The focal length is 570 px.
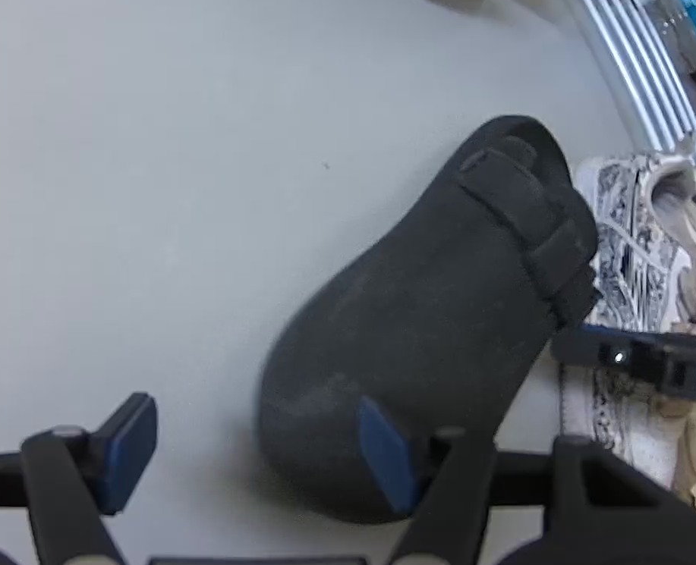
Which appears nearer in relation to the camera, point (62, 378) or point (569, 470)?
point (569, 470)

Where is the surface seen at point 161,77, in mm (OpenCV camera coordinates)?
(-92, -104, 257)

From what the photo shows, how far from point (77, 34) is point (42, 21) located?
1.9 cm

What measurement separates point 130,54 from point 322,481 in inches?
8.80

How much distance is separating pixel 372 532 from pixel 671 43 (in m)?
0.965

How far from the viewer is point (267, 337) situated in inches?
10.35

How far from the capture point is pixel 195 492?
0.227m

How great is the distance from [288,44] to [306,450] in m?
0.229

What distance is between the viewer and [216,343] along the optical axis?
24.8cm

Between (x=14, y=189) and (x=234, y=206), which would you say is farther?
(x=234, y=206)

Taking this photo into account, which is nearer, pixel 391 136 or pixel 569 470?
pixel 569 470

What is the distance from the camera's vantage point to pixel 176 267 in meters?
0.243

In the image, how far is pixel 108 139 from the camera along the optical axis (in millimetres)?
235

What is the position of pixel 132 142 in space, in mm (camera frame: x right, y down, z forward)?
(-100, -66, 242)

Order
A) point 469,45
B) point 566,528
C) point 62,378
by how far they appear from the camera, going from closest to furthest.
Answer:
1. point 566,528
2. point 62,378
3. point 469,45

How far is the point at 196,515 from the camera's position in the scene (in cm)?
22.4

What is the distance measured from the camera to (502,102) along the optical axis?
1.409ft

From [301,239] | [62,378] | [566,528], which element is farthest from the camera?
[301,239]

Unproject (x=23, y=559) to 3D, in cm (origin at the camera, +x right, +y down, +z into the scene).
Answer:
(-12.6, 11.4, 17.7)

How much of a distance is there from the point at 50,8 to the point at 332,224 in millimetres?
189

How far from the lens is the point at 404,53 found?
37.0cm

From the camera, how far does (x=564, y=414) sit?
1.247 ft

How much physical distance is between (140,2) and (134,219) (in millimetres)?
127
